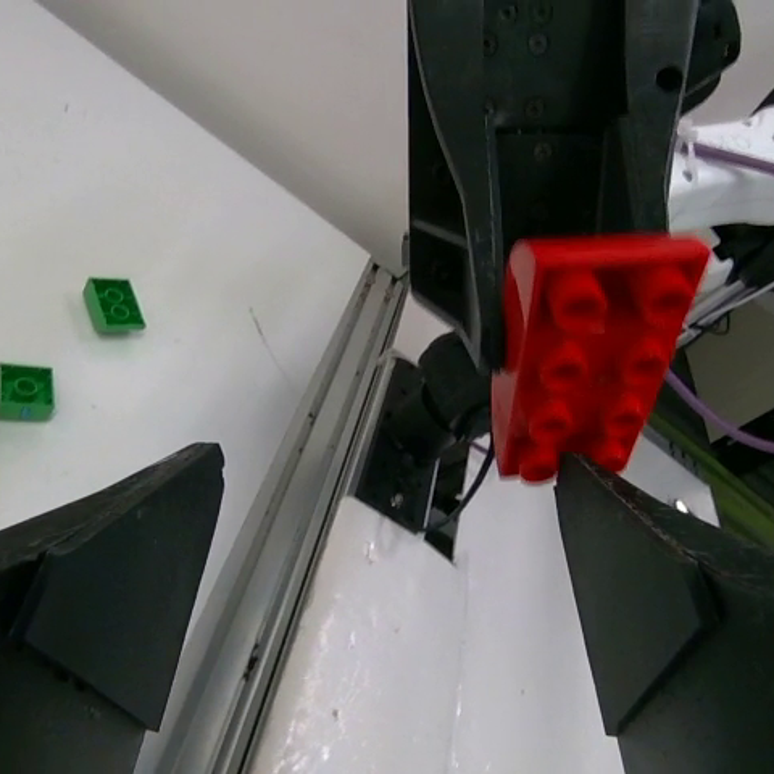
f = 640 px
### When passing the red lego near (595, 305) over to the square green lego near (26, 399), does the object travel rightward in the photo?
no

### Swinging the camera left or right: which one points it more away from the red lego near (595, 305)?
left

### For an observer way out past the red lego near (595, 305) and the square green lego near (26, 399), facing the camera, which would be the foreground object, the red lego near (595, 305) or the square green lego near (26, 399)?
the square green lego

### Would turning the camera left swing it away from or toward the square green lego near (26, 399)?
toward

